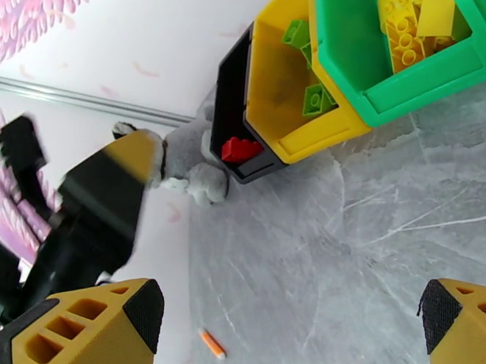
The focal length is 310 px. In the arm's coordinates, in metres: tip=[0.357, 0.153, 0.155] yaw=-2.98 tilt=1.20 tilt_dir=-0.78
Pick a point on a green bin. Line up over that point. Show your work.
Green bin: at (436, 81)
Going straight down, the gripper lands at: (478, 264)
Error right in the image ≈ 0.008 m (measured parallel to the ground, though from here the point appears left of the landing spot)
Error up in the image ≈ 0.118 m
Image right, in the arm's axes = (cos(yaw), sin(yaw)) = (cos(-2.98), sin(-2.98)) = (-0.987, -0.161)
Image up, in the arm's axes = (-sin(yaw), cos(yaw)) = (0.161, -0.987)
Move = error right · image right + error up · image up = 0.008 · (-0.987, -0.161) + 0.118 · (0.161, -0.987) = (0.011, -0.118) m
Goal = tip + move = (0.357, 0.153) + (0.011, -0.118) = (0.368, 0.035) m
Distance to move = √(0.011² + (-0.118)²) = 0.119 m
Lined up already (within 0.02 m)? 0.119 ≥ 0.02, so no
